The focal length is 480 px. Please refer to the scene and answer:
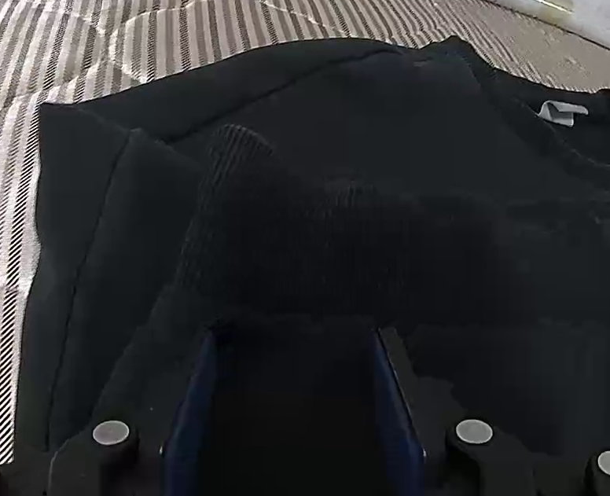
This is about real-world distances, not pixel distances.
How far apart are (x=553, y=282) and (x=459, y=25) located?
231mm

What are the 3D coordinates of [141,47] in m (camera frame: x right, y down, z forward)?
(-0.077, -0.094, 0.204)

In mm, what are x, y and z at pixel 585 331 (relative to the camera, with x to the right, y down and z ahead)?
(112, 35, 168)

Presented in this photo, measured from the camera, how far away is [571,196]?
21.2cm

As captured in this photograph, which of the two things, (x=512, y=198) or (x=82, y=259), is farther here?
(x=512, y=198)

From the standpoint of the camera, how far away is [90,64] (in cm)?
18.9

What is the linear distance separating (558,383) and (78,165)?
7.01 inches

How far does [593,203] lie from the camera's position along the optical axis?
0.211m

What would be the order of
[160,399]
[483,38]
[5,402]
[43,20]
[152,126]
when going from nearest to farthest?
1. [160,399]
2. [5,402]
3. [152,126]
4. [43,20]
5. [483,38]

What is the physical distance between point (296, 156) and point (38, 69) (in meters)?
0.122

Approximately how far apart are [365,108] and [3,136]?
0.489 feet

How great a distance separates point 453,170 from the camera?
0.650 feet

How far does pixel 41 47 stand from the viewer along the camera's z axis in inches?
7.31

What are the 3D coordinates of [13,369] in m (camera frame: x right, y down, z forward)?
(-0.083, 0.036, 0.118)

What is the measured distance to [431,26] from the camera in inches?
11.81

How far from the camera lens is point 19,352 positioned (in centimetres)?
12.1

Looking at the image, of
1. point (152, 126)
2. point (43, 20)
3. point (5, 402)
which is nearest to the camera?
point (5, 402)

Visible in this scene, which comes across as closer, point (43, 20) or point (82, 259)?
point (82, 259)

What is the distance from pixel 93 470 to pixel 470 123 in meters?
0.211

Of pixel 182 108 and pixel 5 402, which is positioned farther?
pixel 182 108

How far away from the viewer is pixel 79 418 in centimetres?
10.6

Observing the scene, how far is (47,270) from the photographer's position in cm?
12.2
